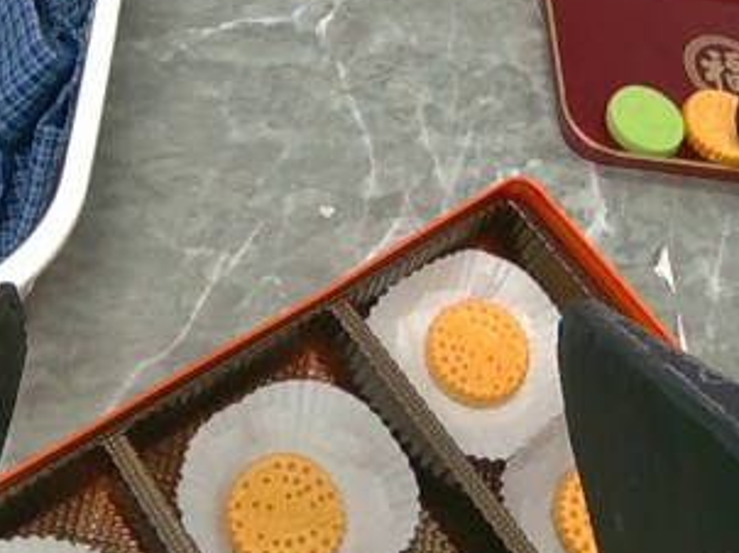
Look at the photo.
Prompt: Locate an orange cookie and estimate the distance from the camera (mm).
Response: x=718, y=126, 532 millimeters

Prompt: Tell me which of the spot at pixel x=522, y=527 and the spot at pixel x=512, y=67 is more distant from the lens.
Response: the spot at pixel x=512, y=67

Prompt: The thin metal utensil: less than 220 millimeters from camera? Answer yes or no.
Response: not found

Prompt: Point to a green cookie.
Response: x=644, y=121

